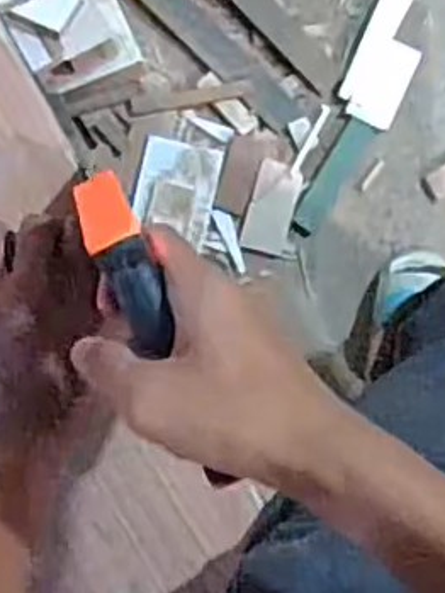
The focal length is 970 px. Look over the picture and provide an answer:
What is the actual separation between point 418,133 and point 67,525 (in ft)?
2.858

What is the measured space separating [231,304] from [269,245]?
907 millimetres

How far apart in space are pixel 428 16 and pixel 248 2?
0.802 feet

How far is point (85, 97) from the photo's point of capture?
4.081 ft

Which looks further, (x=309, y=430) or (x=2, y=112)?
(x=2, y=112)

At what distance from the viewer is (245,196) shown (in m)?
1.284

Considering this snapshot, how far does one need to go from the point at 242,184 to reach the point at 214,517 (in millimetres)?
754

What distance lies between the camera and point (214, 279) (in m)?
0.382

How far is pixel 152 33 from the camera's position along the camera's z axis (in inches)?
50.04

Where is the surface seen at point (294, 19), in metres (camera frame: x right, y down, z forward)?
(0.098, -0.377, 1.290)

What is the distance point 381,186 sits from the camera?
50.70 inches

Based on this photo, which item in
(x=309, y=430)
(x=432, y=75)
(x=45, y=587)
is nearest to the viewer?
(x=309, y=430)

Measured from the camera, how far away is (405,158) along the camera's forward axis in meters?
1.285

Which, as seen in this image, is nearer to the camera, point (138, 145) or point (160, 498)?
point (160, 498)

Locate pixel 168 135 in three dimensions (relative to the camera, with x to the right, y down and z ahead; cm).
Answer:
(-7.1, -21.5, 127.7)

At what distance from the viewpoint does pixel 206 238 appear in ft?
4.163

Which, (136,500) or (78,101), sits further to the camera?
(78,101)

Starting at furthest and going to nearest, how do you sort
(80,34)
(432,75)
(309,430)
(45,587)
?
(432,75) > (80,34) > (45,587) > (309,430)

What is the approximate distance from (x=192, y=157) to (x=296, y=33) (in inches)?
8.80

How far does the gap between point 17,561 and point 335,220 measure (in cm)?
89.2

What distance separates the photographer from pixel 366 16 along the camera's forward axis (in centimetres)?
128.1

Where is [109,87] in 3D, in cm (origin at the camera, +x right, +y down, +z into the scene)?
(-14.7, -27.2, 125.0)

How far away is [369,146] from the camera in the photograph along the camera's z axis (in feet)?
4.219
